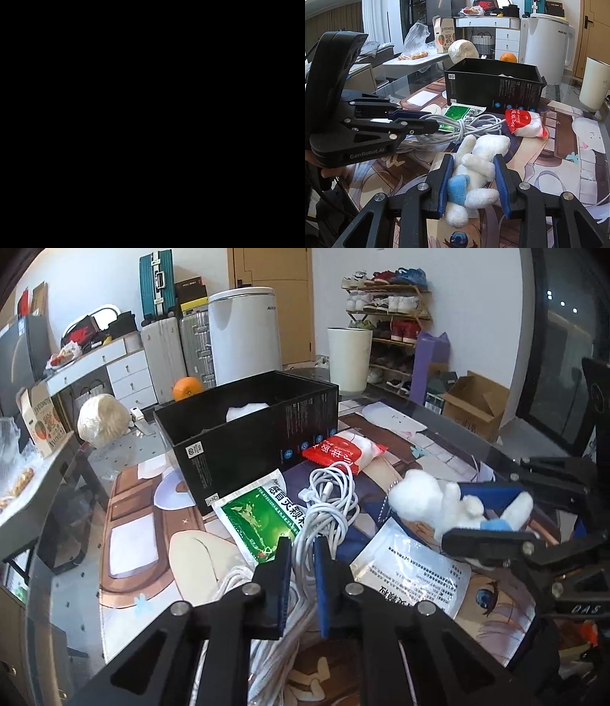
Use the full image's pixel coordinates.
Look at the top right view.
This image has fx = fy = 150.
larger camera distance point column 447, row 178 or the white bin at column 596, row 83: The white bin at column 596, row 83.
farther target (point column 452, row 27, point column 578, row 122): Point column 452, row 27.
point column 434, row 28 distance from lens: 111 cm.
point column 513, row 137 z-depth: 22 cm.
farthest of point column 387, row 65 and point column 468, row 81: Point column 387, row 65.
